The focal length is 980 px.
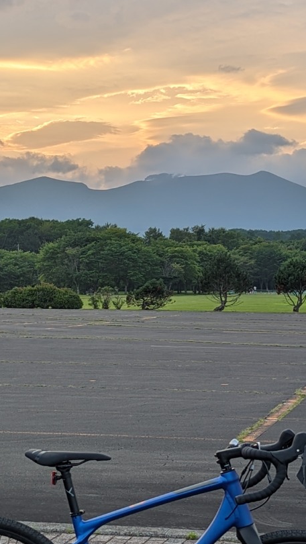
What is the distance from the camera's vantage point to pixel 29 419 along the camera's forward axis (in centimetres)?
1291

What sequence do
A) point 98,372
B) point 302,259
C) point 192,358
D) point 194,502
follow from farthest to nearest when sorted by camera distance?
1. point 302,259
2. point 192,358
3. point 98,372
4. point 194,502

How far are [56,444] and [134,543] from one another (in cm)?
487

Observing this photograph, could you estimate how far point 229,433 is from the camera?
1175 centimetres

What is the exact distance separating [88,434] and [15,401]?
136 inches

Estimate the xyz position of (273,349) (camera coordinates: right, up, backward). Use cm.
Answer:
(341, -220, -2776)

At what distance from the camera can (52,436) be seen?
11390 mm

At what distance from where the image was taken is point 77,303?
212ft

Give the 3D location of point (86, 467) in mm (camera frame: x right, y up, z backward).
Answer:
(-641, -1877, -9345)

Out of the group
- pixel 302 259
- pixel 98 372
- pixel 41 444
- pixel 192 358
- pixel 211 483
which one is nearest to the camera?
pixel 211 483

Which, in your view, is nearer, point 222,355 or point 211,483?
point 211,483

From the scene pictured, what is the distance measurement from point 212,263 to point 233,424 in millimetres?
48735

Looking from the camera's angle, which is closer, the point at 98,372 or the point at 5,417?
the point at 5,417

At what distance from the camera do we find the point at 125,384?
17631mm

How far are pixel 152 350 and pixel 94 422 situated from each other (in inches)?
543

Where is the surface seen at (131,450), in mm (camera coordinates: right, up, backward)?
(-233, -1907, -10393)

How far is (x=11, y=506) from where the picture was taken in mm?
7547

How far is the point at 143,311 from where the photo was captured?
5680 centimetres

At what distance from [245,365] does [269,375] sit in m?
2.27

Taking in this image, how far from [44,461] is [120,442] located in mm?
7381

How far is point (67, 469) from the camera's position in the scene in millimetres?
3807

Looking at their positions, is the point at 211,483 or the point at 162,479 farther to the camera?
the point at 162,479

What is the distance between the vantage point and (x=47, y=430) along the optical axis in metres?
11.9
